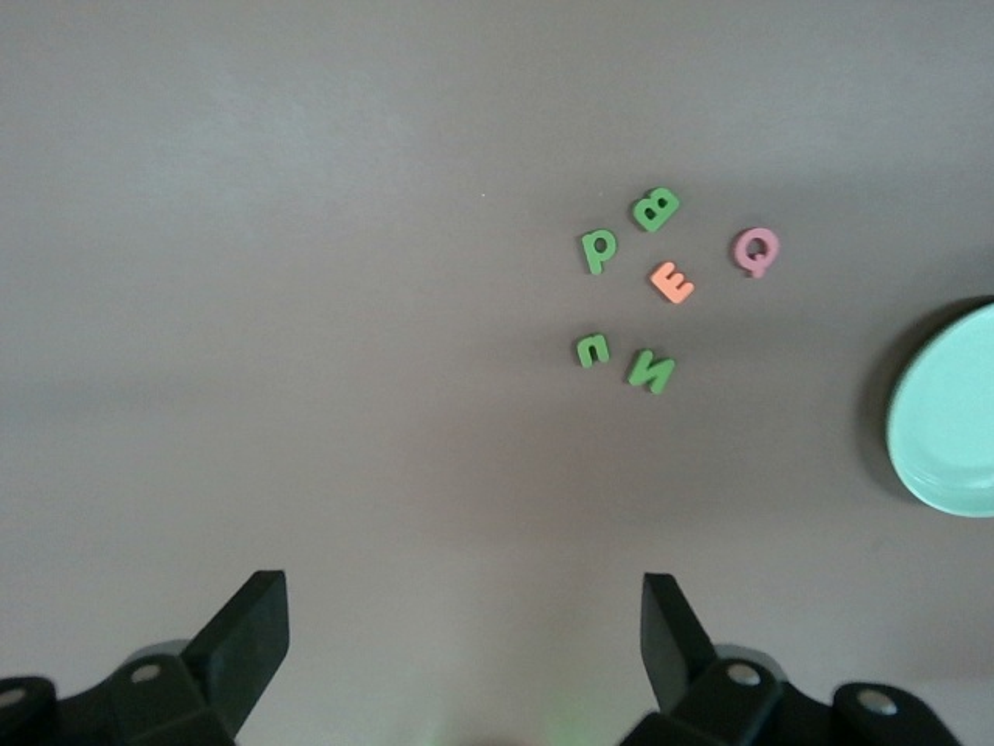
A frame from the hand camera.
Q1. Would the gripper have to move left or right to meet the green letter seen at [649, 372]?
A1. I'd say right.

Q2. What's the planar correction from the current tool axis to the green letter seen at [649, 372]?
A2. You'd move 133 mm to the right and 38 mm up.

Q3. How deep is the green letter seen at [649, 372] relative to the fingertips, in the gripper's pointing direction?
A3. About 344 mm, forward only.

